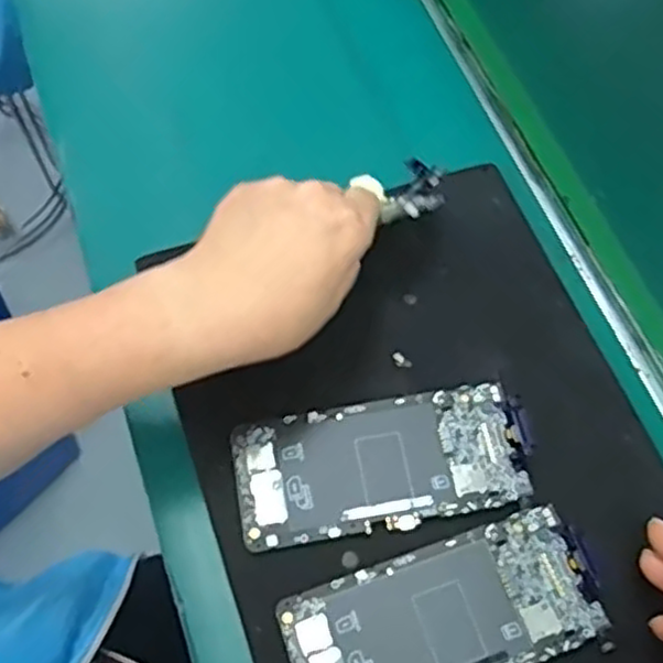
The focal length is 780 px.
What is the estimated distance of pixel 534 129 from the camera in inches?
21.47

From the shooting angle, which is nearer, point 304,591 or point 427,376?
point 304,591

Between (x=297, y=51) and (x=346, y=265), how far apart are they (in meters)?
0.462

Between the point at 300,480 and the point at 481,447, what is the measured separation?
10.3cm

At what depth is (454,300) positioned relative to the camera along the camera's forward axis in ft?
1.563

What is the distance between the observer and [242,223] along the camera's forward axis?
38.3cm

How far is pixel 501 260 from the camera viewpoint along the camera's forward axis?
19.40 inches

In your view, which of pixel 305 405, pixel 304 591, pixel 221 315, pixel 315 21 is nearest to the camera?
pixel 221 315

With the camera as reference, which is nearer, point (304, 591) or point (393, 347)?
point (304, 591)

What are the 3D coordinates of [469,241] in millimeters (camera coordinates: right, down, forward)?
(88, -57, 495)

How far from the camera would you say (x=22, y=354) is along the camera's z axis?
1.179 feet

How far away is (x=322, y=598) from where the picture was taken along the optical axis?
0.395m

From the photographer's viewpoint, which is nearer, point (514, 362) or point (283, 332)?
point (283, 332)

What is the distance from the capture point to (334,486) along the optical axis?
1.389 feet

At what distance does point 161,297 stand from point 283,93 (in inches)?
19.32

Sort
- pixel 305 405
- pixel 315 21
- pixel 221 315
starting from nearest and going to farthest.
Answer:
pixel 221 315 → pixel 305 405 → pixel 315 21

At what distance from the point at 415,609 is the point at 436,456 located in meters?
0.083

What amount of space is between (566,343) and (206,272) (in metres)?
0.232

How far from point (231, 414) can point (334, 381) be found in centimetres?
6.2

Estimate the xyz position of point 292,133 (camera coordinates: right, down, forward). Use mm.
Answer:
(-40, -202, 810)

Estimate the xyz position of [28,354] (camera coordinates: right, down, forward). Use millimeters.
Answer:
(-138, 11, 360)

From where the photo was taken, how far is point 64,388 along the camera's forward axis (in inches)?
14.10

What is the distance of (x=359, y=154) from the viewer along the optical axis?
80.9 cm
